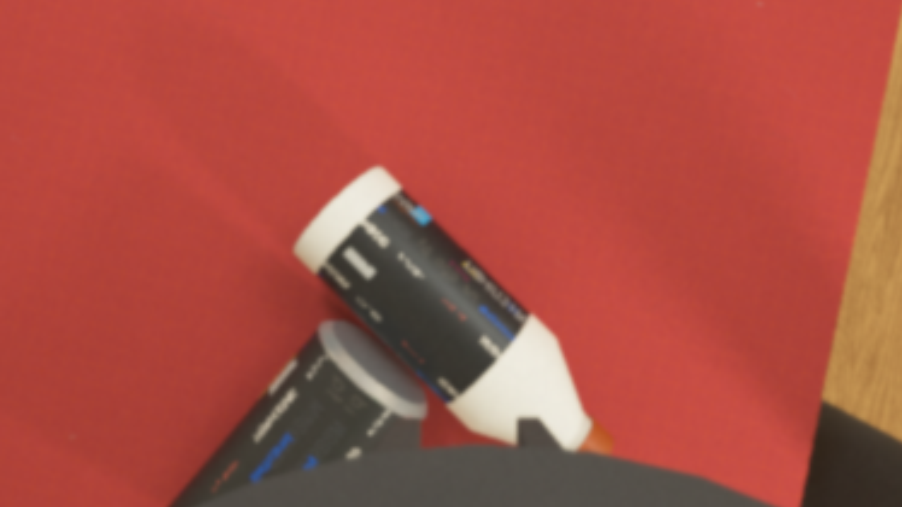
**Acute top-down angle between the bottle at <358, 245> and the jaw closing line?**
45 degrees

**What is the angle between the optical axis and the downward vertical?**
4 degrees

